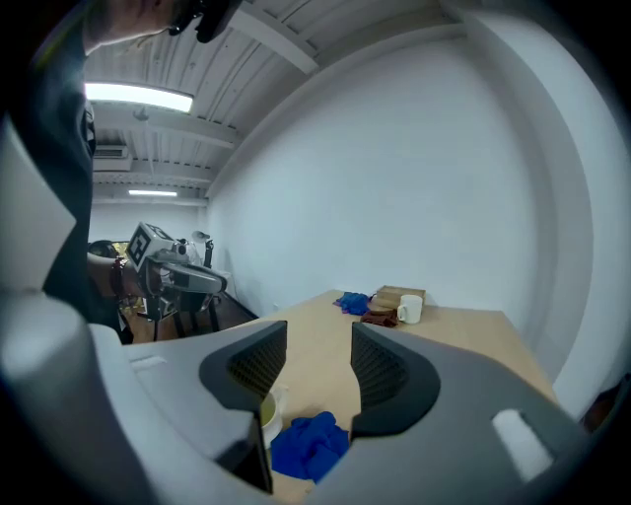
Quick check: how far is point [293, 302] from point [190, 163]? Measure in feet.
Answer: Roughly 10.5 feet
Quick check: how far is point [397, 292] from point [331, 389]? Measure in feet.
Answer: Roughly 2.0 feet
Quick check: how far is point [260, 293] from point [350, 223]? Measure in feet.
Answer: Roughly 4.4 feet
